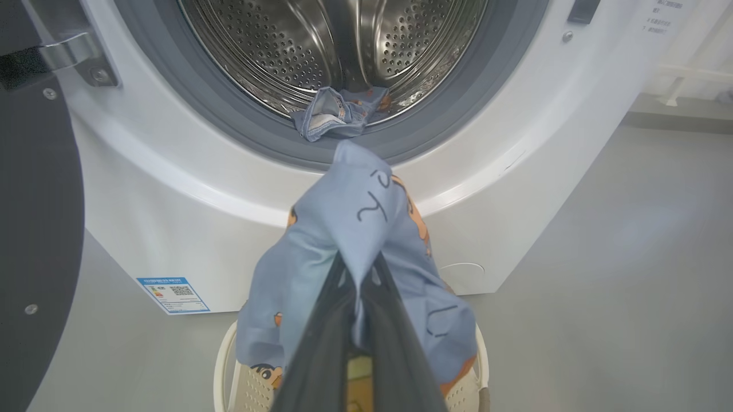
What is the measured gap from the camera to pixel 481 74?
0.801 feet

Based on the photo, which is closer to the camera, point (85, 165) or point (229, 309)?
point (85, 165)

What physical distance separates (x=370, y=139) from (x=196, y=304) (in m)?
0.361

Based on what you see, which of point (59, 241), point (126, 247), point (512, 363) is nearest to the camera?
point (59, 241)

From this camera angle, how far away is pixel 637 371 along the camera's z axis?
0.424 meters

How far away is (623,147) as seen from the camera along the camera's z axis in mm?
933

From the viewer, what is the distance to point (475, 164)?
30.6cm

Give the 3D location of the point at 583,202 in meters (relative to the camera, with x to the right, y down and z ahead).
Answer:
(0.567, 0.007, 0.715)

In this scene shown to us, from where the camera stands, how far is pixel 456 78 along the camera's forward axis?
10.61 inches

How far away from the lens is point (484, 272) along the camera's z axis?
458 millimetres

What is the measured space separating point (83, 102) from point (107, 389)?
0.403m

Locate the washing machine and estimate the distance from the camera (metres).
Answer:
[515, 142], 0.288 metres

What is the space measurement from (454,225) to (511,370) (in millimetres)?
261

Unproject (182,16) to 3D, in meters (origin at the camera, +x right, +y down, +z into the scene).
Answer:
(-0.149, -0.151, 0.227)

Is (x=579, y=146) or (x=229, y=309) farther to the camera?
(x=229, y=309)

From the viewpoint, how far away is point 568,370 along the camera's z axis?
1.393 feet

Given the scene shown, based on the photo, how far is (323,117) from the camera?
0.309 meters

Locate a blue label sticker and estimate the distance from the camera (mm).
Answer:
[172, 294], 396 mm

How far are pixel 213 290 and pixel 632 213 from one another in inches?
37.19
